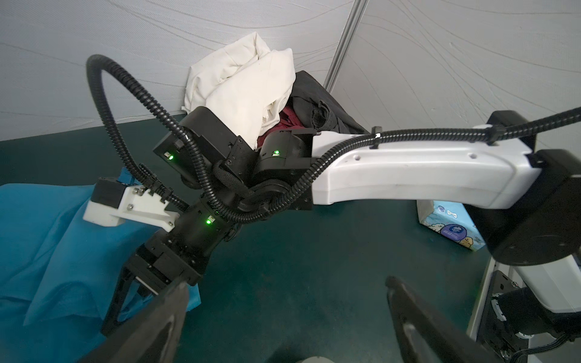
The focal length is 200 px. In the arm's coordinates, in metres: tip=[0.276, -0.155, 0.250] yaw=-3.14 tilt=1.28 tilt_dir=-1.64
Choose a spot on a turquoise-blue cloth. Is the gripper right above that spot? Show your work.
Turquoise-blue cloth: pixel (63, 256)
Going straight down, the gripper lands at: (237, 362)
Gap right in the picture ≈ -0.197 m
Gap up in the picture ≈ 0.066 m
Picture right, in the arm's axes = (cos(yaw), sin(yaw)) = (cos(-3.14), sin(-3.14)) = (-1.000, -0.002)
Picture up, in the arm's axes = (-sin(yaw), cos(yaw)) = (0.002, -1.000)
Move = gap right × picture right + gap up × picture up = -0.197 × (-1.000, -0.002) + 0.066 × (0.002, -1.000) = (0.197, -0.066) m
Target = tip + move = (0.276, -0.155) + (0.197, -0.066) = (0.473, -0.221) m
Distance to move = √(0.197² + (-0.066)²) = 0.208 m
Lined up (within 0.02 m)? 0.208 ≥ 0.02, so no
